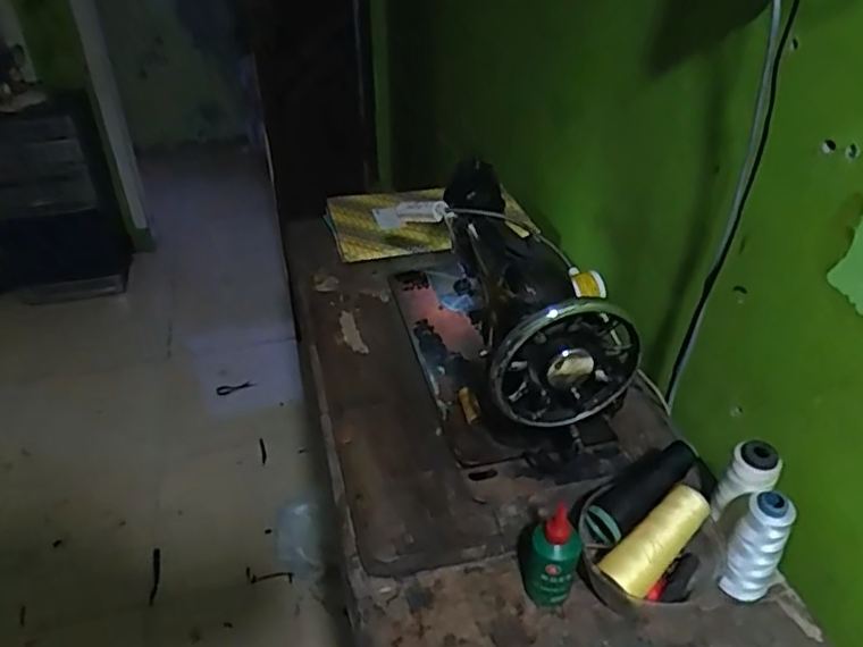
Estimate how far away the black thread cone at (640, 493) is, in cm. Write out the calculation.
Edges: (591, 537), (686, 442)
True size ~ 12.0 cm
Size in the image = sqrt((686 - 591)**2 + (537 - 442)**2) = 134 px
Focal length ~ 700 px
Distance = focal length * true size / size in the image = 700 * 12.0 / 134 = 62.7 cm
